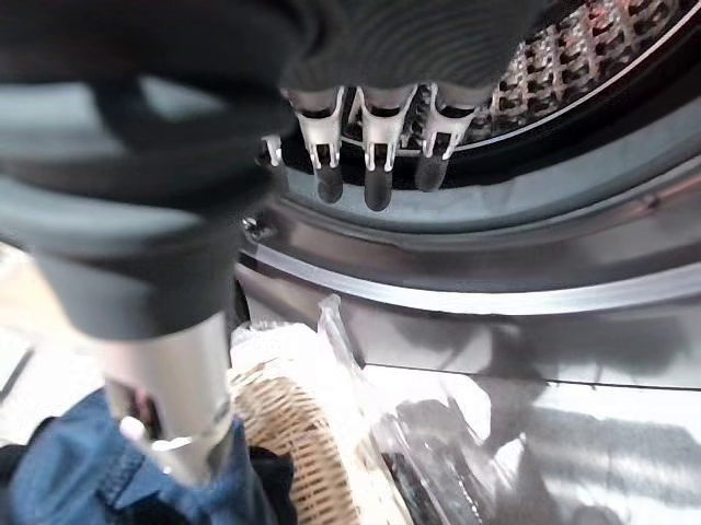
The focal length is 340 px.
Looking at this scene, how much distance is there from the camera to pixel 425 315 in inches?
13.14

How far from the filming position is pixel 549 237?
23.5 centimetres

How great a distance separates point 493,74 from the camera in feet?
0.251

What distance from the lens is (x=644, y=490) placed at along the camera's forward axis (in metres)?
0.340

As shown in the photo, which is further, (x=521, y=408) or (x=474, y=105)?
(x=521, y=408)

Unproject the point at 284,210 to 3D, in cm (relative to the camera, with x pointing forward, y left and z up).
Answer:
(29.0, 4.2, 5.8)

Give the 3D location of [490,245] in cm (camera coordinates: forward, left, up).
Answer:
(25.0, -11.2, 2.4)

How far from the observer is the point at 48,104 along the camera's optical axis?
0.043 metres

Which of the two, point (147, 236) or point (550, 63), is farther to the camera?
point (550, 63)

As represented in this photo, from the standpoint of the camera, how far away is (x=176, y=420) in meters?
0.074

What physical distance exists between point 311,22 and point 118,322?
5.9cm

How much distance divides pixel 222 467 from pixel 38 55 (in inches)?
3.65

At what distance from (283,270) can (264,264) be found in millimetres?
21

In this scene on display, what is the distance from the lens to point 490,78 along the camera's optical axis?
7.7cm

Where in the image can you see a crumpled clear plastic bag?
(362, 405)

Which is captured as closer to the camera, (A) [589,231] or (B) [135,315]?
(B) [135,315]

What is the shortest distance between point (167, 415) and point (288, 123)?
6.4 centimetres

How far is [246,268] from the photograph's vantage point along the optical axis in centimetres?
35.4
